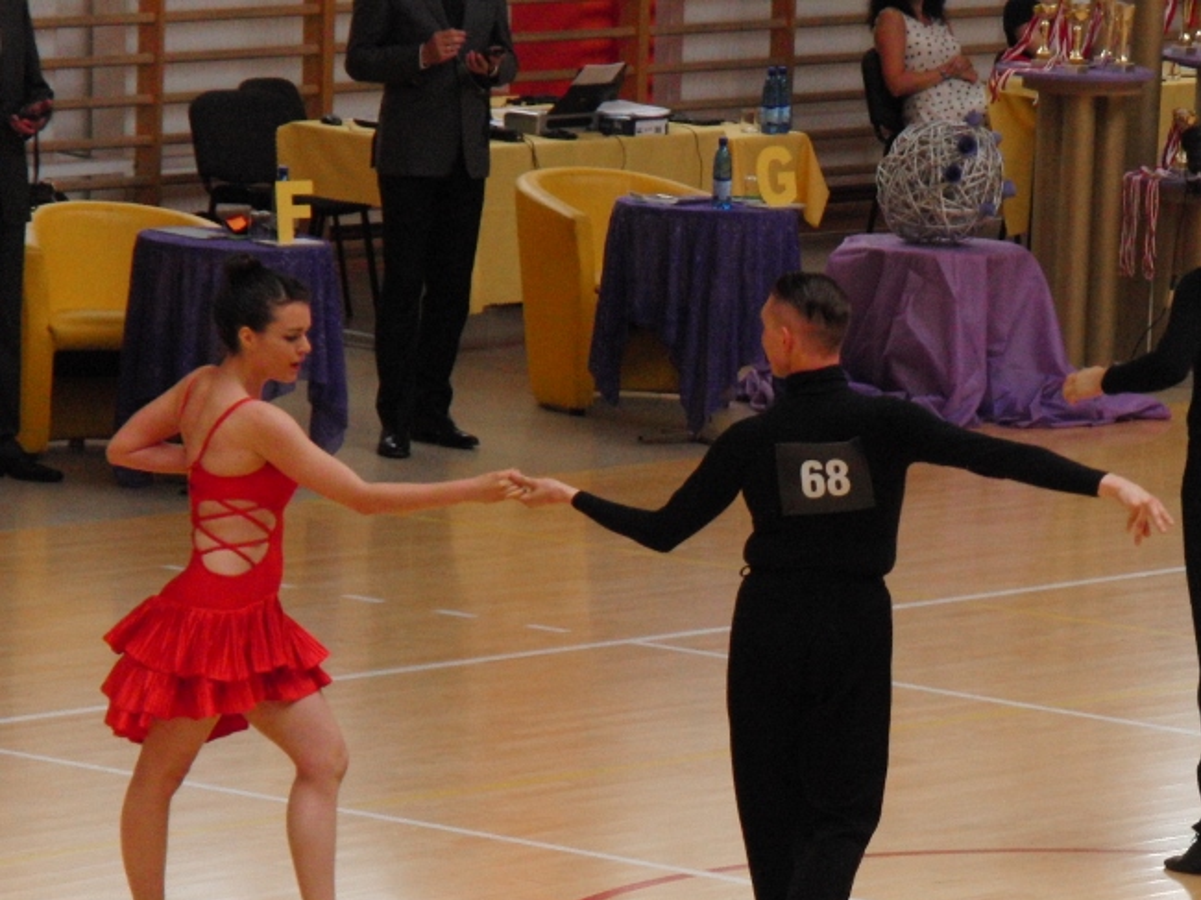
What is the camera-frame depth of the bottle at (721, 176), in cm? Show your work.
Edges: (722, 135), (722, 207)
True span across the line of sight ~ 23.1 cm
Span in pixels = 207 - 135 = 72 px
Focal length ~ 12560 px
Distance from the camera = focal length * true span / span in pixels = 12560 * 23.1 / 72 = 4029.7 cm
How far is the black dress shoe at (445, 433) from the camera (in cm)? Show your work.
Edges: (414, 429), (479, 443)
True span across the line of sight ~ 21.2 cm
Span in pixels = sqrt((479 - 414)**2 + (443 - 429)**2) = 66 px
Distance from the camera = focal length * true span / span in pixels = 12560 * 21.2 / 66 = 4034.4 cm
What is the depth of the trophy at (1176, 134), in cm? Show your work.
Edges: (1184, 108), (1170, 170)
True span across the line of sight ~ 21.8 cm
Span in pixels = sqrt((1184 - 1170)**2 + (170 - 108)**2) = 64 px
Distance from the camera = focal length * true span / span in pixels = 12560 * 21.8 / 64 = 4278.2 cm
